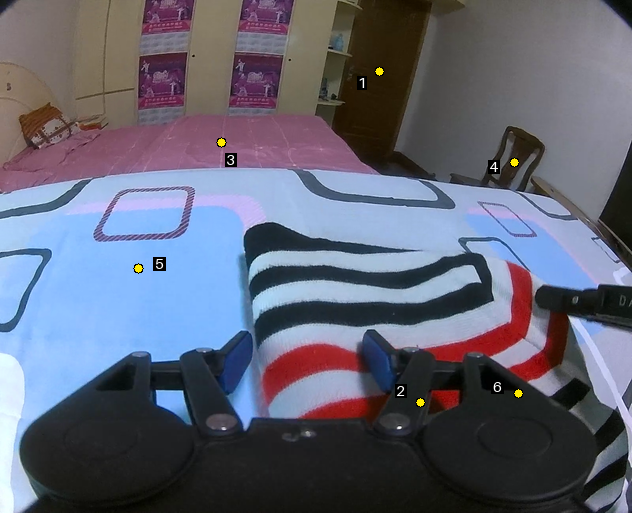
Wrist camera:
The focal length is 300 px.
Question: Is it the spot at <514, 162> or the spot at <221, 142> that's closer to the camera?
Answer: spot at <221, 142>

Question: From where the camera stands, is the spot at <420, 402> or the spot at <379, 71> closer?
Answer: spot at <420, 402>

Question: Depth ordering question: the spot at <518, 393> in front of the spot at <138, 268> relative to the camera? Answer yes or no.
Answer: Yes

